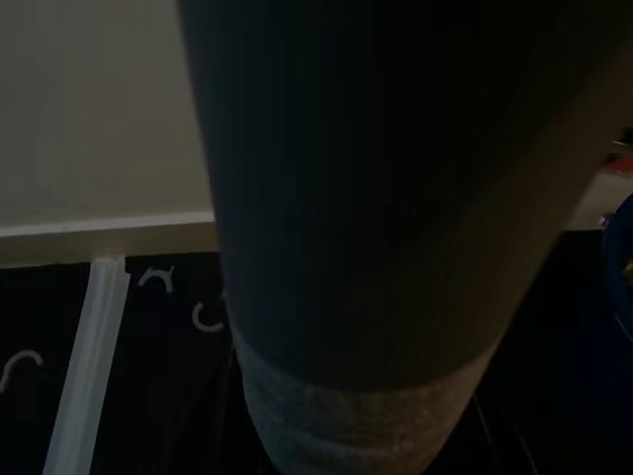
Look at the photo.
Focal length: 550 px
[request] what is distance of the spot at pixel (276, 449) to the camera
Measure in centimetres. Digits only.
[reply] 6.3
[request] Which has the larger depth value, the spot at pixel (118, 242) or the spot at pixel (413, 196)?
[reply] spot at pixel (118, 242)
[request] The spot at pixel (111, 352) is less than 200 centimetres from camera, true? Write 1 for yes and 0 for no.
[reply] 1
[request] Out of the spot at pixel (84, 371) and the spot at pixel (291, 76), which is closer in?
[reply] spot at pixel (291, 76)
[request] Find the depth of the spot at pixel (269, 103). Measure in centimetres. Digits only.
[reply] 4.4
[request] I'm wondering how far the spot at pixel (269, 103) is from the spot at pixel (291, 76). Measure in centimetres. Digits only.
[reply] 0.3
